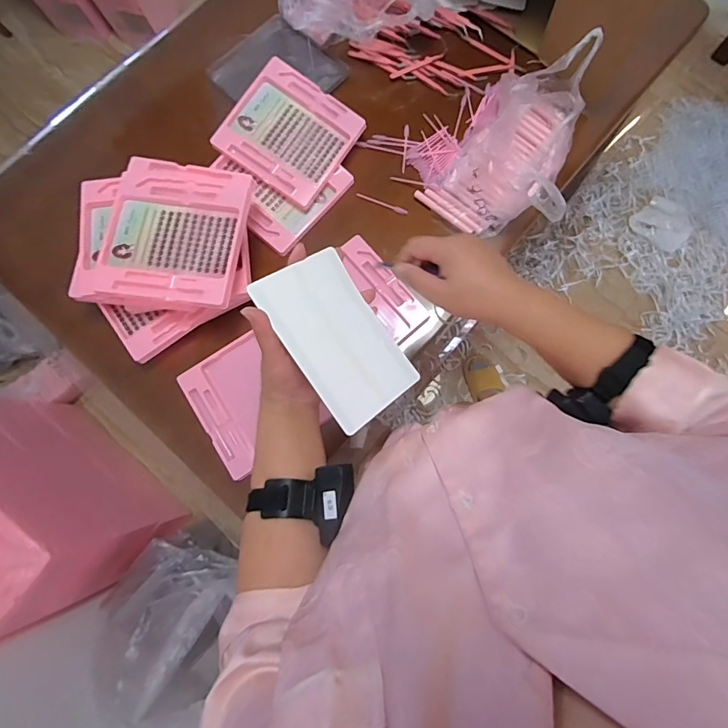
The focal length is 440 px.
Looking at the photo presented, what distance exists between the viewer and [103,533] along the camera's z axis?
3.851 feet

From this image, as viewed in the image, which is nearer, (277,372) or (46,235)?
(277,372)

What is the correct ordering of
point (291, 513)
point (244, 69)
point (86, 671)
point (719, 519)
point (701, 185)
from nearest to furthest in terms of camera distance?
1. point (719, 519)
2. point (291, 513)
3. point (244, 69)
4. point (86, 671)
5. point (701, 185)

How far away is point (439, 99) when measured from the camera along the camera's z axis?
0.781m

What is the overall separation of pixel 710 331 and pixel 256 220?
61.75 inches

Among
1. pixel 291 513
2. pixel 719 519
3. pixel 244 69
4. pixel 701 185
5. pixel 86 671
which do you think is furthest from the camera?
pixel 701 185

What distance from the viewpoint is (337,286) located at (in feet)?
1.528

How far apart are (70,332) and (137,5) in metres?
1.629

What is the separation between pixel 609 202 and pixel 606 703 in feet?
5.854

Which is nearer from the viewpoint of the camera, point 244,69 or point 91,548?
point 244,69

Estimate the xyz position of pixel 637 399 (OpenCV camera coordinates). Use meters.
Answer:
(0.243, 0.031, 0.366)

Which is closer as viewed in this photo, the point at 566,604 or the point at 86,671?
the point at 566,604

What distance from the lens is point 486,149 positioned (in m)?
0.636

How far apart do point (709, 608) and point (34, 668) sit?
1.283 meters

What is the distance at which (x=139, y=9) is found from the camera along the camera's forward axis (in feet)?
5.549

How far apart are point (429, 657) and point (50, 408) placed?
161.7 centimetres

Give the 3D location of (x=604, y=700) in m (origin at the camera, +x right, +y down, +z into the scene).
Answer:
(0.102, 0.141, 0.184)

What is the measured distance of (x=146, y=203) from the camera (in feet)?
2.196

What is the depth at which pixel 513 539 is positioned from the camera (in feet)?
0.904

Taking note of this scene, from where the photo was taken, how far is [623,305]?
58.94 inches

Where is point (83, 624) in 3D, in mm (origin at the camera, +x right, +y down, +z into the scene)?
(-637, 593, 1115)

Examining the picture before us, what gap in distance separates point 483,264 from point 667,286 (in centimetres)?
148.5

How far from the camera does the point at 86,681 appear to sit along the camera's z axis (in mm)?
1087
